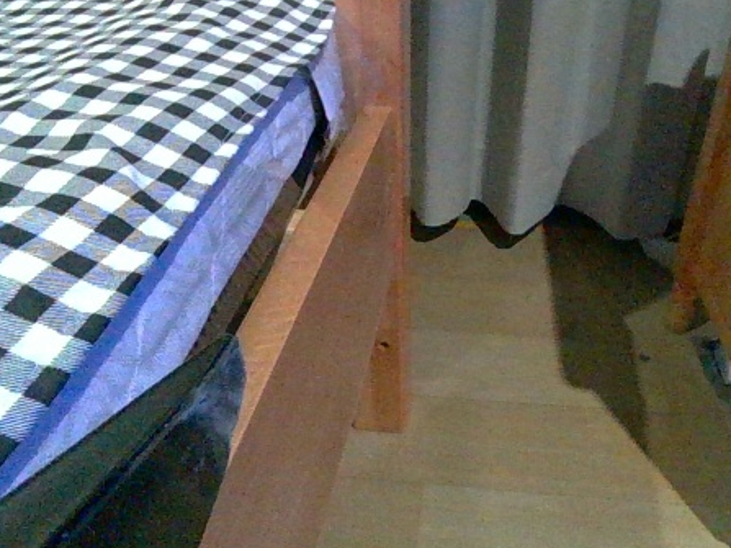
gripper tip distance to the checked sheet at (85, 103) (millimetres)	251
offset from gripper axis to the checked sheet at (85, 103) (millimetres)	left 162, down 24
